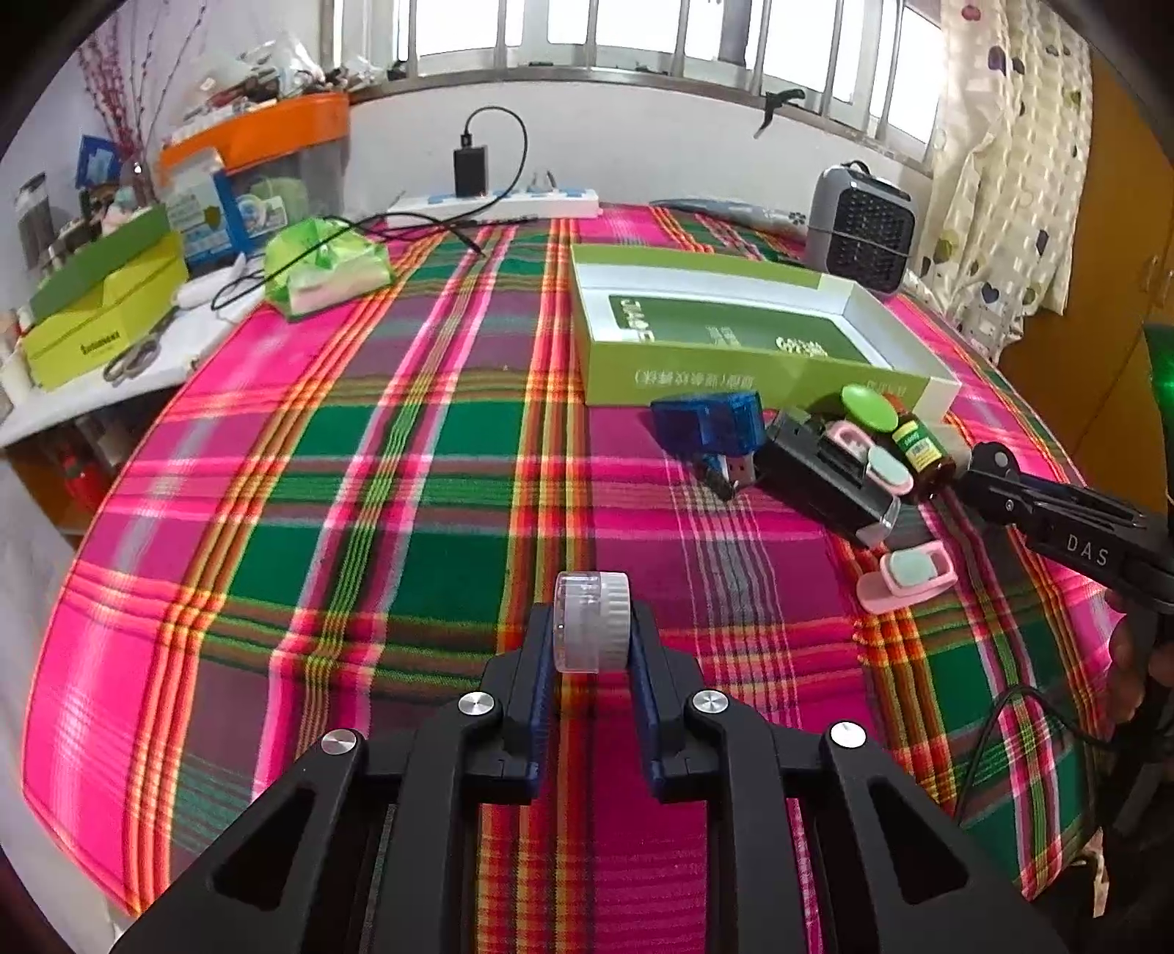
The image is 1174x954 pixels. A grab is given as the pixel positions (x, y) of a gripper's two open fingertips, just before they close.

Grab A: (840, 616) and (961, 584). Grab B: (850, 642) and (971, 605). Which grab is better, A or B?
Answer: A

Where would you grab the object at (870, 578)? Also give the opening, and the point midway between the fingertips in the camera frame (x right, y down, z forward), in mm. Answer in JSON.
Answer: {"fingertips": [[907, 641], [908, 541]], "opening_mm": 51, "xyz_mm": [128, 35, 144]}

